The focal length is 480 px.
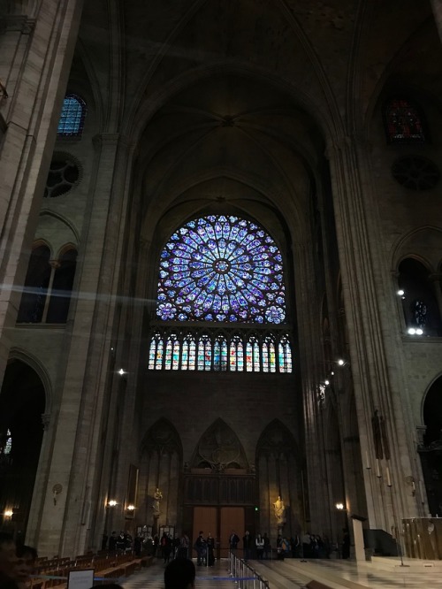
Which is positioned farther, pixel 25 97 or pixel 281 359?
pixel 281 359

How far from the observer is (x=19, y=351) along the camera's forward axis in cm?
1430

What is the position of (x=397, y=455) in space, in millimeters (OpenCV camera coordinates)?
(4563, 4174, 12539)

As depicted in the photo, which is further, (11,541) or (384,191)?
(384,191)

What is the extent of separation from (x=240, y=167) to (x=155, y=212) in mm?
5124

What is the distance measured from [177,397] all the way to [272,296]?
749cm

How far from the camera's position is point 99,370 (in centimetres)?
1375

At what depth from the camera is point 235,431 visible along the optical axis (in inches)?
915

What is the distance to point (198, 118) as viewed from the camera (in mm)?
22625

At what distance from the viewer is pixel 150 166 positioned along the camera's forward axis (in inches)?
933

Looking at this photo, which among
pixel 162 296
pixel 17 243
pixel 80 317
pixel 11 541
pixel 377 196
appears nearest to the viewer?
pixel 11 541

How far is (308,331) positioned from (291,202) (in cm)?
687

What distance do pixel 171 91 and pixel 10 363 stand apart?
1190 centimetres

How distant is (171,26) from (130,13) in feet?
5.05

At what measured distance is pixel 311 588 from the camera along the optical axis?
321 centimetres

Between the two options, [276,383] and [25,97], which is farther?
[276,383]

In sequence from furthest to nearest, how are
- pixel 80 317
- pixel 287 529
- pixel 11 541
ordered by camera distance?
pixel 287 529
pixel 80 317
pixel 11 541

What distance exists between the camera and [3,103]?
308 inches

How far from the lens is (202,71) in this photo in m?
19.7

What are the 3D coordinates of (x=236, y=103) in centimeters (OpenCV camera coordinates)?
(71, -876, 2230)

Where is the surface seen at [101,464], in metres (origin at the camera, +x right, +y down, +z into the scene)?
(-3.86, 5.49, 15.63)

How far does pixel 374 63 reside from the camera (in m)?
17.9

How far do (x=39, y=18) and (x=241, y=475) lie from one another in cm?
1940
